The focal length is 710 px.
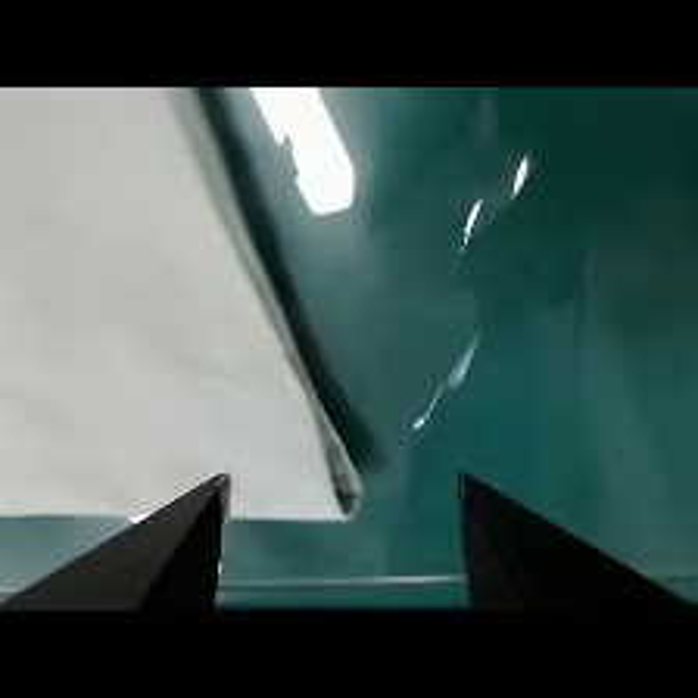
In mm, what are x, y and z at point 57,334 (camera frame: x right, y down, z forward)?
(-82, -18, 240)

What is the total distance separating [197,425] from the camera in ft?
0.835

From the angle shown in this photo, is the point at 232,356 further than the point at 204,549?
Yes

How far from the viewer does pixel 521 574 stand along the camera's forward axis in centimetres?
13.4

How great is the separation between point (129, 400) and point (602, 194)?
164mm

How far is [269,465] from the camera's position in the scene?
26.2 centimetres

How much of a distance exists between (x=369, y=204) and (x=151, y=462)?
137 millimetres

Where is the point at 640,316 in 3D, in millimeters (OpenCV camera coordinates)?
(92, -20, 196)

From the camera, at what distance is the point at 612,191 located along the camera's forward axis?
0.175 metres

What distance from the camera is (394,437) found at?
0.245 metres

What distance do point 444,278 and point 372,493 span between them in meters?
0.098

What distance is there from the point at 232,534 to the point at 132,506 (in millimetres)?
43

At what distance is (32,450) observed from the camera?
28.4 cm

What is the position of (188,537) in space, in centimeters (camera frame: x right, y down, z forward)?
(-2.1, 2.8, 13.1)

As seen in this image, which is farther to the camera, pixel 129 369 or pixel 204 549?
pixel 129 369

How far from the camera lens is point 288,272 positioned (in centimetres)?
20.9

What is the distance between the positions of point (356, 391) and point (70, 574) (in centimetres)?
13.7

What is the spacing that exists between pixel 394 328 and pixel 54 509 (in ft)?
0.596

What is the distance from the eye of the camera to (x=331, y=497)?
26.6 centimetres

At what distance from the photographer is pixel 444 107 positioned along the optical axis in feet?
0.563

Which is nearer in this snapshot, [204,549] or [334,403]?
[204,549]
